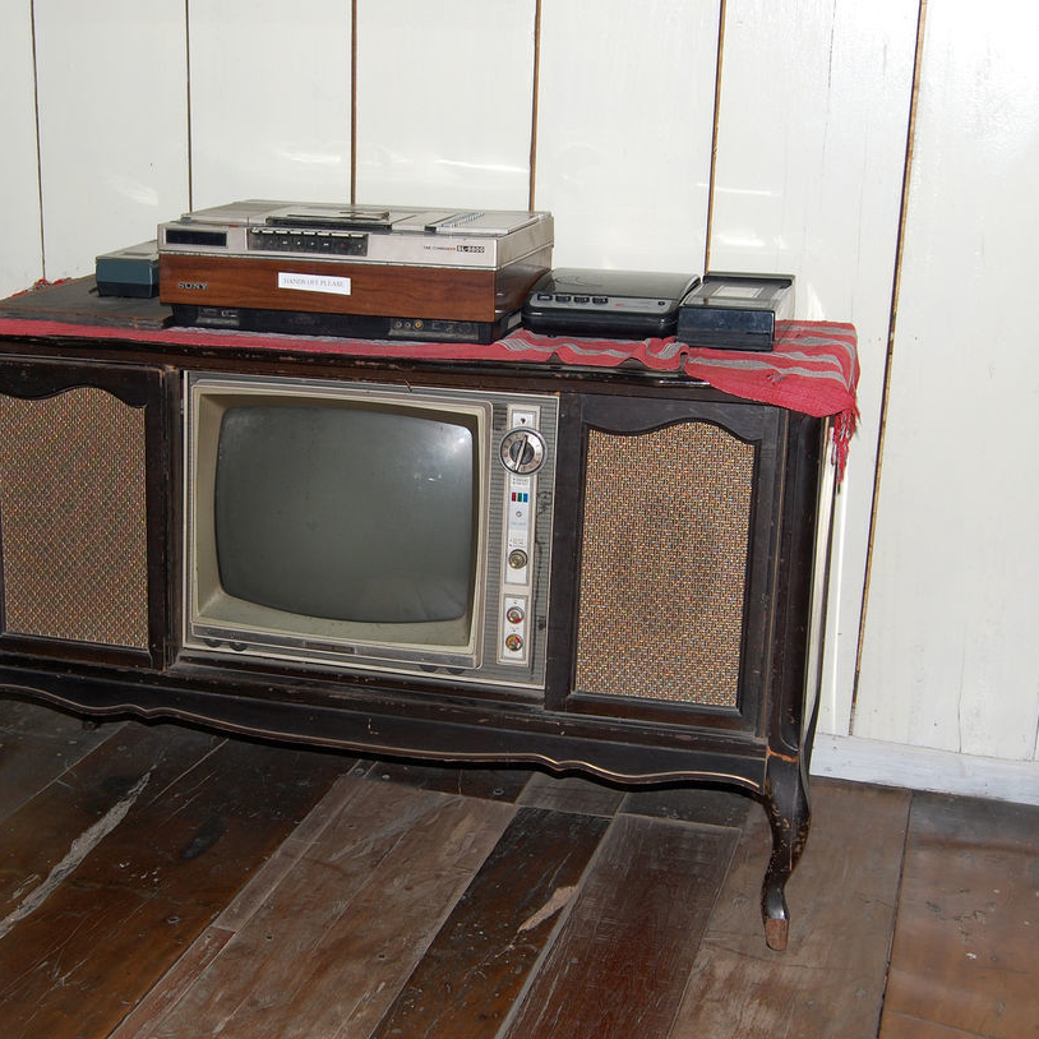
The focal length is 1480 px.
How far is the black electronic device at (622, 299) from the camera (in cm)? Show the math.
Endpoints: (526, 301), (680, 307)
Actual span ≈ 19.1 cm
Apparent span = √((680 − 526)² + (307 − 301)²) = 154 px
Distance = focal length × actual span ÷ apparent span = 1480 × 19.1 ÷ 154 = 183.6 cm
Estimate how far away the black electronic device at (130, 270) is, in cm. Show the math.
Endpoints: (95, 270), (159, 270)
Actual span ≈ 8.9 cm
Apparent span = 159 − 95 = 64 px
Distance = focal length × actual span ÷ apparent span = 1480 × 8.9 ÷ 64 = 205.8 cm
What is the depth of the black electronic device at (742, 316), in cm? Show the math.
Endpoints: (678, 312), (792, 312)
Actual span ≈ 13.7 cm
Apparent span = 792 − 678 = 114 px
Distance = focal length × actual span ÷ apparent span = 1480 × 13.7 ÷ 114 = 177.9 cm
